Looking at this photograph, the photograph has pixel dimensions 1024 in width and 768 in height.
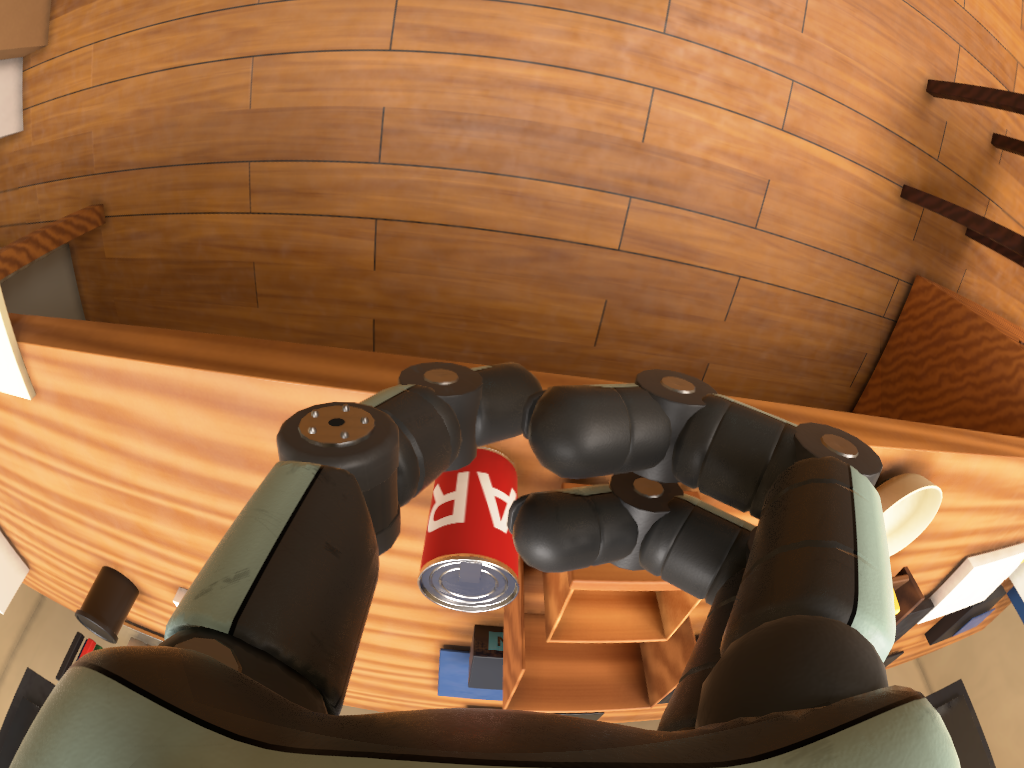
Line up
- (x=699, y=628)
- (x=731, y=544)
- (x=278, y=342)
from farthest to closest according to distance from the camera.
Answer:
(x=699, y=628) → (x=278, y=342) → (x=731, y=544)

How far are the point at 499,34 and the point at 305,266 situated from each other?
706mm

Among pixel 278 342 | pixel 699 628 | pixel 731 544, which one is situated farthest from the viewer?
pixel 699 628

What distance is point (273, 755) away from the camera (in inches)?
0.98

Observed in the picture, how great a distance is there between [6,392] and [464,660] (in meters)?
0.694

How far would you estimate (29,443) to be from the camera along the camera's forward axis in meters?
0.384

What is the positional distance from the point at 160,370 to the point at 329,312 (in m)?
0.842

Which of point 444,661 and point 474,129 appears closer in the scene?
point 444,661

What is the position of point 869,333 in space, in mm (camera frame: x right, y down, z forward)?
(1100, -155, 1149)

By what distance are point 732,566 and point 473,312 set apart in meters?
1.072

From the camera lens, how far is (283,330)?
1.158 m

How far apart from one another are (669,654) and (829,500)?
1.397 feet

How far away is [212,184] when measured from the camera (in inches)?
36.57

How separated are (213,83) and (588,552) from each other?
124.4cm

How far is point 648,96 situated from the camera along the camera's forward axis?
84.9cm

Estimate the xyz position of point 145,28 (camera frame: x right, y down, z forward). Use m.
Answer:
(-0.917, -0.890, 0.672)

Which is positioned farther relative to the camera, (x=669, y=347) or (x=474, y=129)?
(x=669, y=347)

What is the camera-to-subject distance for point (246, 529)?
0.210ft

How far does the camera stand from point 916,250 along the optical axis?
39.05 inches

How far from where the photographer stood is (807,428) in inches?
3.59

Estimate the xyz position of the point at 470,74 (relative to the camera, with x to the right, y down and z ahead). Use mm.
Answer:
(-87, -645, 831)

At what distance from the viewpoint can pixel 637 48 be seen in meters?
0.790
